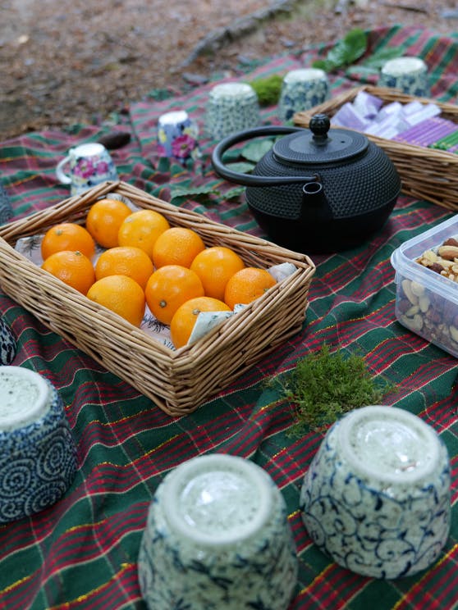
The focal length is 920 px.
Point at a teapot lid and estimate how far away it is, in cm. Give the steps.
Position in the image: (319, 143)
Edges: (272, 148), (367, 139)
Size in the image = √((367 − 272)² + (148 − 139)²) = 95 px
Physical size ≈ 9.7 cm
Distance = focal length × physical size / size in the image = 920 × 9.7 / 95 = 93.9 cm
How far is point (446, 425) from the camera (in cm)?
77.8
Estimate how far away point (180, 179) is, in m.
1.174
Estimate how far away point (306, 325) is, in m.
0.883
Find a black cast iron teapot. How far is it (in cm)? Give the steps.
Position in the image: (315, 186)
Edges: (212, 163), (394, 202)
Size in the image = √((394 − 212)² + (202 − 163)²) = 186 px
Physical size ≈ 18.8 cm
Distance = focal length × physical size / size in the image = 920 × 18.8 / 186 = 93.0 cm
